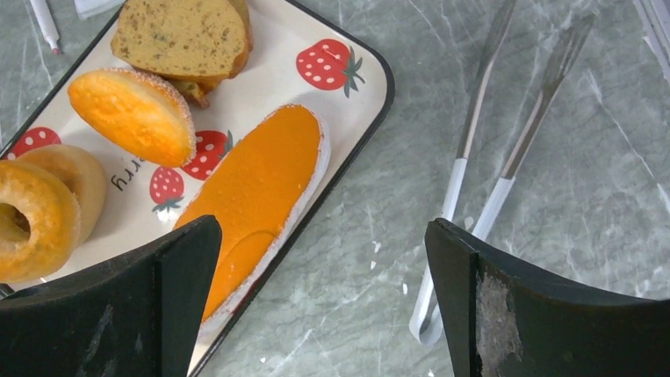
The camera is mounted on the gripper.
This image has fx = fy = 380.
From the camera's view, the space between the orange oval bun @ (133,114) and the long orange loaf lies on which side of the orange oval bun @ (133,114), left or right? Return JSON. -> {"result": "right"}
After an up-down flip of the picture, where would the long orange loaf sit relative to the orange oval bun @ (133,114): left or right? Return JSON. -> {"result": "right"}
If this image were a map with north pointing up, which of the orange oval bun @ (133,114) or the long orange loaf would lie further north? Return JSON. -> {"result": "the orange oval bun"}
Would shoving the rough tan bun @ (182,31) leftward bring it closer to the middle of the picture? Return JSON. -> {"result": "no"}
